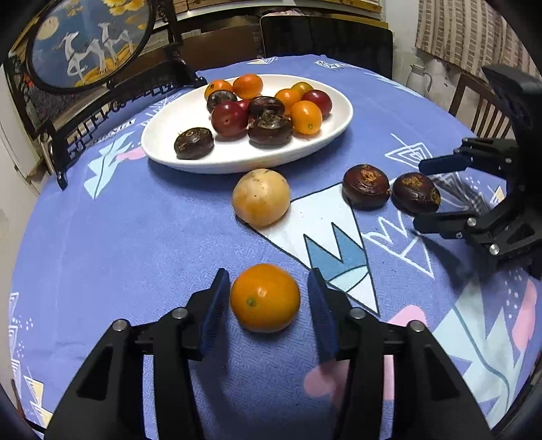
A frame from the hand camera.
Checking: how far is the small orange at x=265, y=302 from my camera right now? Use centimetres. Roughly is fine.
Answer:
9 cm.
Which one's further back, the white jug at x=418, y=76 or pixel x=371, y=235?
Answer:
The white jug at x=418, y=76.
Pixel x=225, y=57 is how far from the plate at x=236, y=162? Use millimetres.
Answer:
1135 mm.
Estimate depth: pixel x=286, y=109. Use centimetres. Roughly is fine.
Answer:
22 cm.
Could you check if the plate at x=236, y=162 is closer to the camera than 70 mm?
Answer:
No.
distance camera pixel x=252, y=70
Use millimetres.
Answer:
425 mm.
